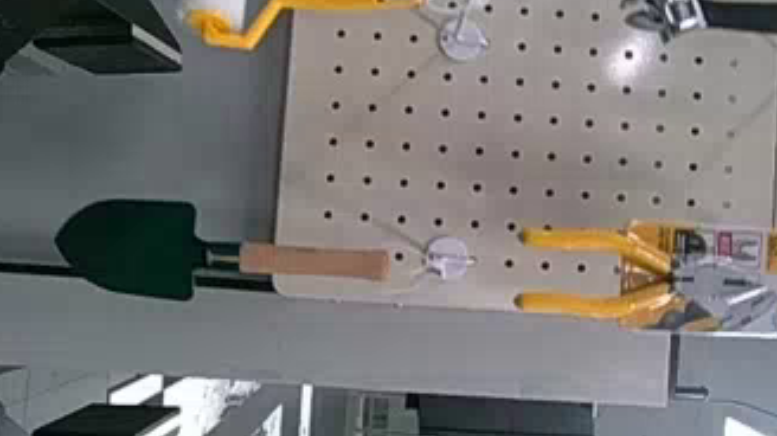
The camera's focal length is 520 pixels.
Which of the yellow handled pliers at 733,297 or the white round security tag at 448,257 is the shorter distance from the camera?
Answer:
The yellow handled pliers.
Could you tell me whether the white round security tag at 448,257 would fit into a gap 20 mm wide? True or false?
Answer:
False.
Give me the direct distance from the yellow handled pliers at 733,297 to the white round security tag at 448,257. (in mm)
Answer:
About 195 mm.
